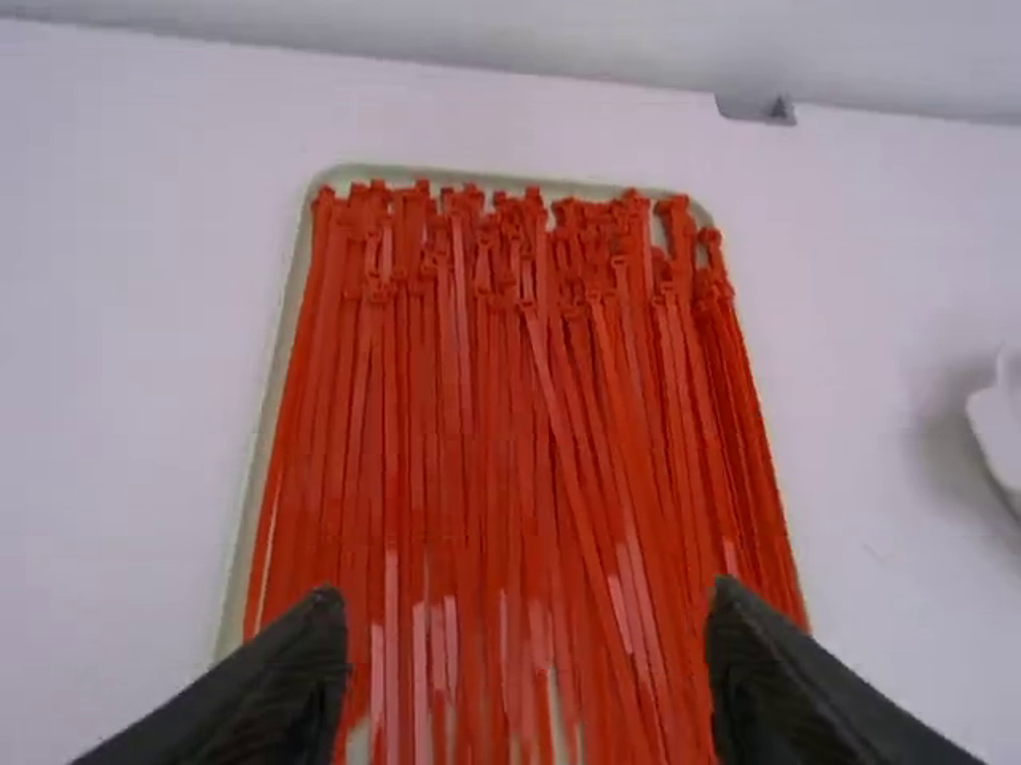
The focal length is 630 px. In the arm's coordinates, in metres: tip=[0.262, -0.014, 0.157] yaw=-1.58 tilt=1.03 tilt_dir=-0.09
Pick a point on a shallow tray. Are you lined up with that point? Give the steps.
Shallow tray: at (295, 271)
Spot straight below the gripper: (470, 719)
Gap right in the picture: about -0.107 m
Gap up in the picture: about 0.220 m
Picture right, in the arm's axes = (cos(yaw), sin(yaw)) = (cos(-1.58), sin(-1.58)) = (-0.009, -1.000)
Picture up, in the arm's axes = (-sin(yaw), cos(yaw)) = (1.000, -0.009)
Move = gap right * picture right + gap up * picture up = -0.107 * (-0.009, -1.000) + 0.220 * (1.000, -0.009) = (0.221, 0.105) m
Goal = tip + move = (0.262, -0.014) + (0.221, 0.105) = (0.483, 0.091) m
Length of the move = sqrt(0.221^2 + 0.105^2) = 0.245 m
Lined up (within 0.02 m)? 0.245 >= 0.02, so no
